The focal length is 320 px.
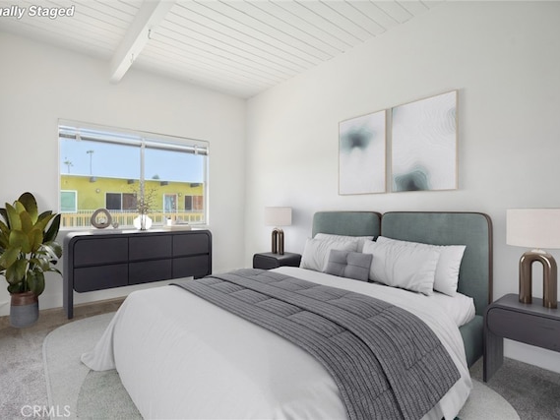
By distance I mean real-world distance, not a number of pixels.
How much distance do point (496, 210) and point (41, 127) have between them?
4593 millimetres

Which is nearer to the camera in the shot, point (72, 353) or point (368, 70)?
point (72, 353)

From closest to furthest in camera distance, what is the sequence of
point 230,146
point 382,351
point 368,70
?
point 382,351
point 368,70
point 230,146

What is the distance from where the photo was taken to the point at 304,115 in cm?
426

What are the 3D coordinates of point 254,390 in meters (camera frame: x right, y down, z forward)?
(-0.09, 0.64, 1.15)

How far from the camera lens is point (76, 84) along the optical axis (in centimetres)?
375

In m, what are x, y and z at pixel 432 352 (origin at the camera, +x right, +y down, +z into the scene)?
(0.80, 0.75, 1.69)

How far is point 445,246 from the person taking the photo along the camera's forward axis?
8.69 ft

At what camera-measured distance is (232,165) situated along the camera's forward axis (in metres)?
5.18

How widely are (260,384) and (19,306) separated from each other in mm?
3033

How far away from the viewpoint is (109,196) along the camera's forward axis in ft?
13.5

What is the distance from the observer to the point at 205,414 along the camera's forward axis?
1241 millimetres

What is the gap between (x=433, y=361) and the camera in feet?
5.46

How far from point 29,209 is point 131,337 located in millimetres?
2154

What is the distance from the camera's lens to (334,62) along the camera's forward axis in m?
3.86

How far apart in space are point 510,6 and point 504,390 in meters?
2.79

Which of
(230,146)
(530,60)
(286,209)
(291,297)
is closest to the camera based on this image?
(291,297)

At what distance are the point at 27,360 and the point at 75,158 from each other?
236cm

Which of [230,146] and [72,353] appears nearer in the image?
[72,353]

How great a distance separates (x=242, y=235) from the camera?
5279 millimetres

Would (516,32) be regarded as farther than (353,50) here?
No

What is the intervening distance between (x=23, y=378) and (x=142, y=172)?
2776 mm

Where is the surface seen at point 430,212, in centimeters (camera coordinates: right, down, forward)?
(133, 3, 287)
